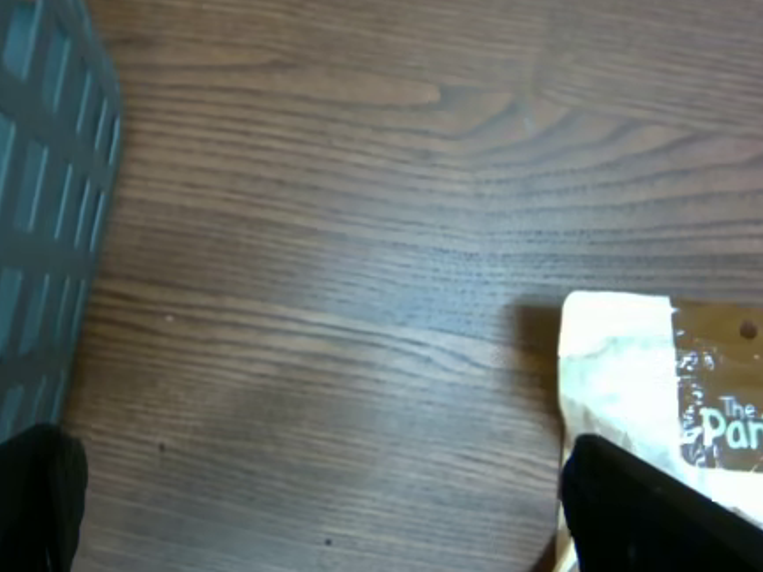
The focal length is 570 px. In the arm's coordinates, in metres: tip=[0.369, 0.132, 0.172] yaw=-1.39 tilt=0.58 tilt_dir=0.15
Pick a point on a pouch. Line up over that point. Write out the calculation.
Pouch: at (714, 398)
Spot straight below the gripper: (310, 374)
Gap right in the picture ~ 0.160 m
Gap up in the picture ~ -0.005 m
Picture right, in the arm's axes = (cos(yaw), sin(yaw)) = (cos(-1.39), sin(-1.39)) = (0.180, -0.984)
Picture up, in the arm's axes = (-sin(yaw), cos(yaw)) = (0.984, 0.180)
Move = gap right * picture right + gap up * picture up = 0.160 * (0.180, -0.984) + (-0.005) * (0.984, 0.180) = (0.024, -0.158) m
New position = tip + move = (0.369, 0.132) + (0.024, -0.158) = (0.393, -0.026) m
Length of the move = sqrt(0.024**2 + (-0.158)**2) = 0.160 m
Lined up already (within 0.02 m)? 0.160 >= 0.02, so no
